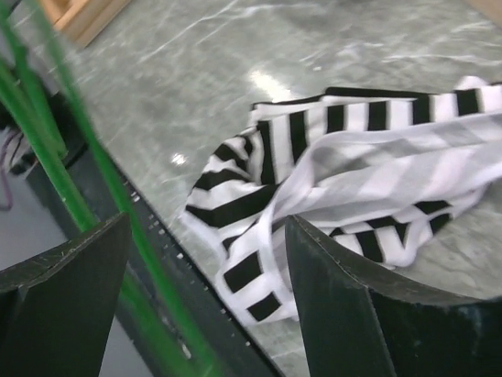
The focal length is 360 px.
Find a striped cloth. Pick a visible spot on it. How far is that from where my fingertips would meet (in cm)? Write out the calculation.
Where the fingertips would meet: at (205, 221), depth ≈ 14.9 cm
Striped cloth: at (377, 166), depth ≈ 30.4 cm
Ahead = object depth - fingertip depth = 30.4 - 14.9 = 15.5 cm
Right of the fingertips ≈ 14.0 cm
Down from the fingertips ≈ -2.7 cm
Total distance = √(ahead² + right² + down²) = √(15.5² + 14.0² + (-2.7)²) = 21.1 cm
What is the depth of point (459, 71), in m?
0.348
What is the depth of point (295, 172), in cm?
28.9
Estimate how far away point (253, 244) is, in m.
0.295
